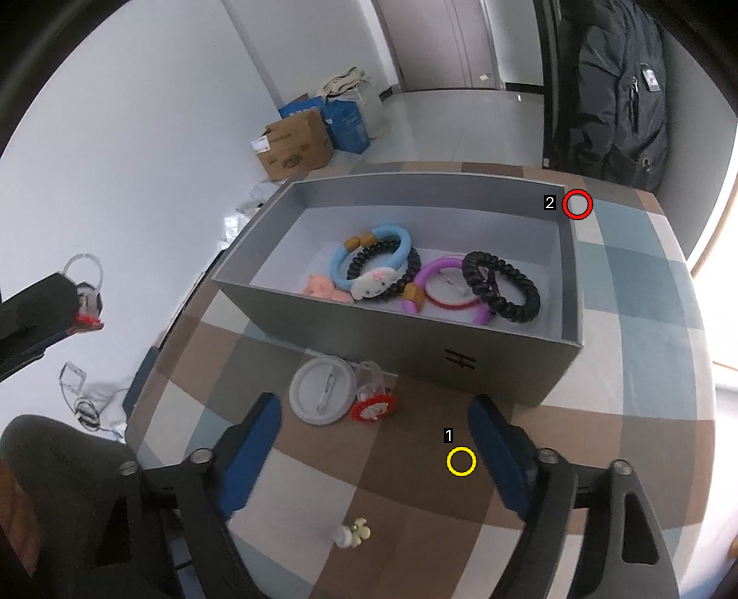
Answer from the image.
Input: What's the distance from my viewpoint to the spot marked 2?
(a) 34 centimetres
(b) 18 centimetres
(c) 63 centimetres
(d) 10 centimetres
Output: b
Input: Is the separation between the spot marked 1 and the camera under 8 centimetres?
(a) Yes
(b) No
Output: b
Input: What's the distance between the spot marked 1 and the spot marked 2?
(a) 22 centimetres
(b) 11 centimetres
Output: a
